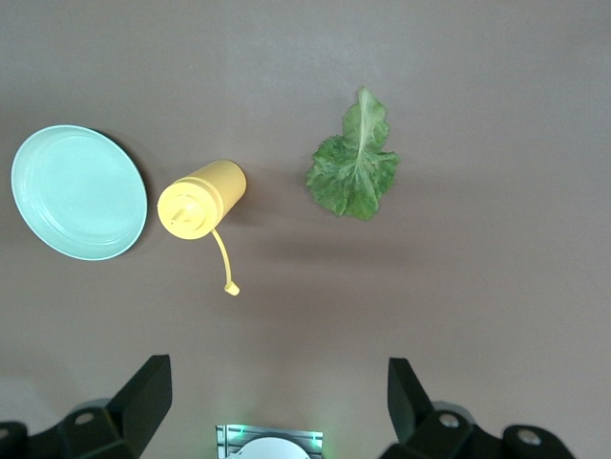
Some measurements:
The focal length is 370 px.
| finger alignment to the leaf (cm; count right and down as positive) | [7.3, -9.7] |
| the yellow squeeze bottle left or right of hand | left |
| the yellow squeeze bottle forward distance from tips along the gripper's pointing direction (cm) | 21.3 |
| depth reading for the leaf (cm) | 50.5 |
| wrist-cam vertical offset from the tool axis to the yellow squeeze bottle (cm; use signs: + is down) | -6.2 |
